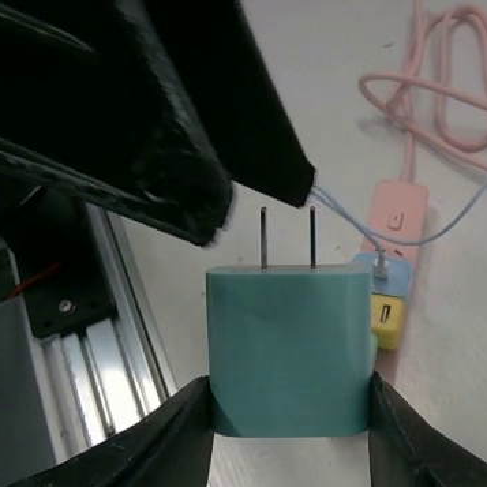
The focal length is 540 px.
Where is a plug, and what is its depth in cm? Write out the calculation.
Pixel: (288, 347)
Edge pixels: (208, 323), (369, 323)
Size in pixels = 369 - 208 = 161 px
Physical size ≈ 4.0 cm
Distance from the camera = focal length · physical size / size in pixels = 540 · 4.0 / 161 = 13.4 cm
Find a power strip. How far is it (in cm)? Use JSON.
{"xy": [399, 212], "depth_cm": 42.8}
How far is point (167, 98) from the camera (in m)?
0.093
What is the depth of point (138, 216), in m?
0.100
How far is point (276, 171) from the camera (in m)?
0.183
